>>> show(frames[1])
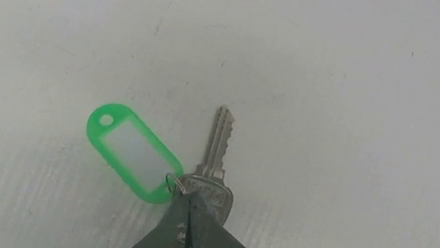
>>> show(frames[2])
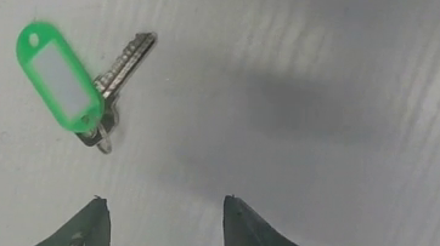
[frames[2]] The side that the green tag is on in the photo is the left.
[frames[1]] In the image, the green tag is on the left.
